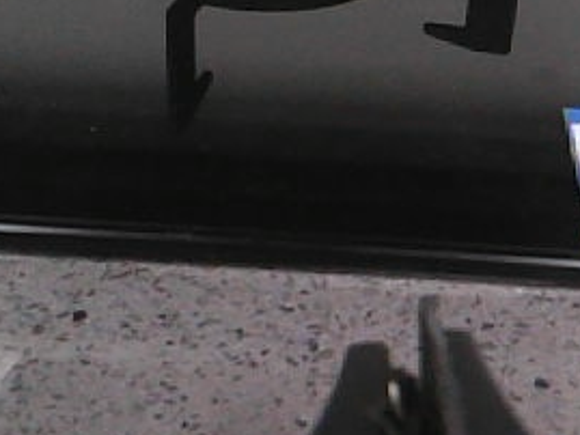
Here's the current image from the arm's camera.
Input: Is the point at (384, 188) nearer to the point the photo was taken from than the point at (175, 393)? Return a boolean.
Output: False
Input: Give the 3D distance separating the point at (384, 188) and the point at (574, 281). Answer in a sentence.
Output: The distance of the point at (384, 188) from the point at (574, 281) is about 0.050 meters.
Input: Okay, how far behind the point at (378, 369) does the point at (499, 324) sit? Answer in a sentence.
Output: The difference in camera distance, the point at (499, 324) minus the point at (378, 369), is 0.114 meters.
